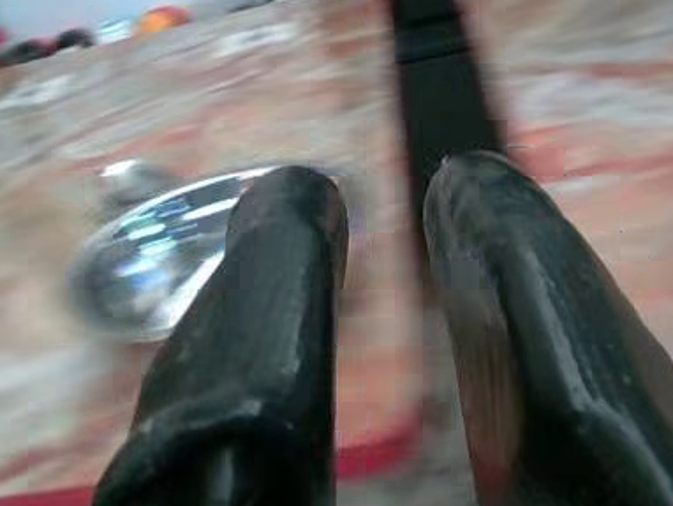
Is the spot at pixel <508, 230> out past 5 inches from the camera?
A) Yes B) No
-> B
I'm trying to figure out if the spot at pixel <455, 186> or the spot at pixel <171, 277> is closer to the camera. Which?
A) the spot at pixel <171, 277> B) the spot at pixel <455, 186>
-> B
Camera distance of the spot at pixel <134, 300>?
A) 9 inches B) 19 inches C) 27 inches D) 13 inches
-> D
Give the depth of the spot at pixel <108, 286> relative to the camera.
A) 9 inches B) 13 inches C) 20 inches
-> B
How far from the camera would you say the spot at pixel <113, 439> is?
A) 20 inches B) 35 inches C) 12 inches D) 7 inches
-> C
How far from the camera would you say the spot at pixel <654, 237> is?
A) 13 inches B) 31 inches C) 20 inches D) 49 inches
-> A
